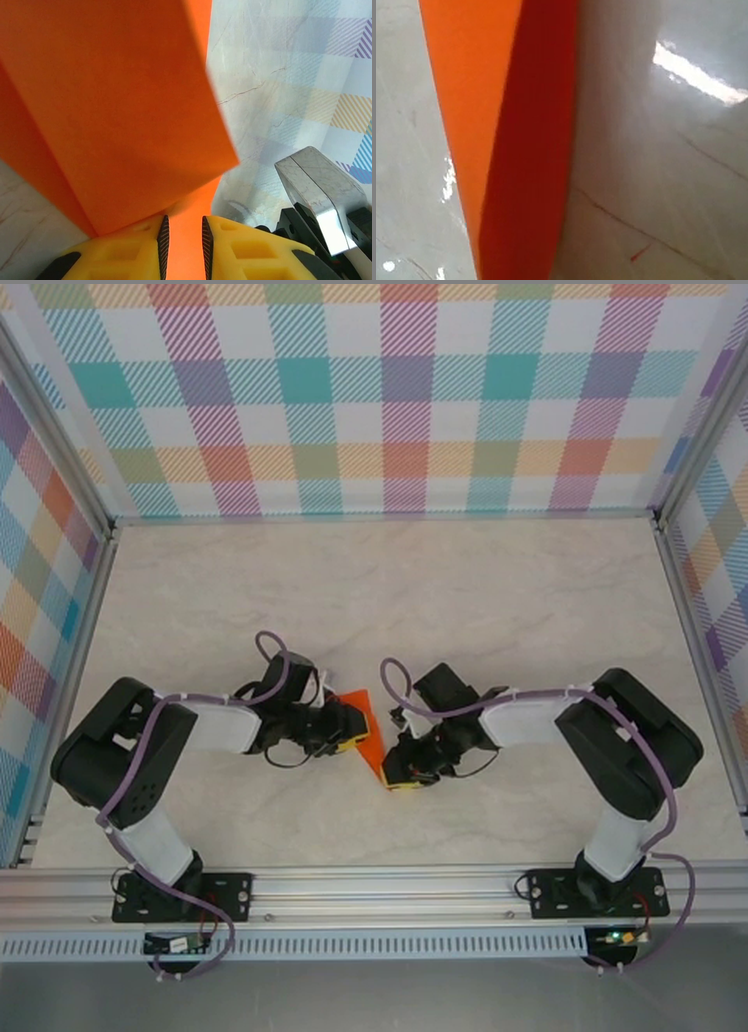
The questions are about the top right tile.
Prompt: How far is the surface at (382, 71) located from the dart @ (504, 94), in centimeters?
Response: 5.4cm

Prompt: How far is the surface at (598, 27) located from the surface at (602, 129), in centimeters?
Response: 1.4cm

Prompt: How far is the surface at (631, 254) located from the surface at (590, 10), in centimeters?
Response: 3.6cm

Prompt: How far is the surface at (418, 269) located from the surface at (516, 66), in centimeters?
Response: 9.1cm

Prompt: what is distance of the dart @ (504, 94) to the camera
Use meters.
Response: 0.065m

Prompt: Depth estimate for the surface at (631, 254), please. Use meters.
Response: 0.075m

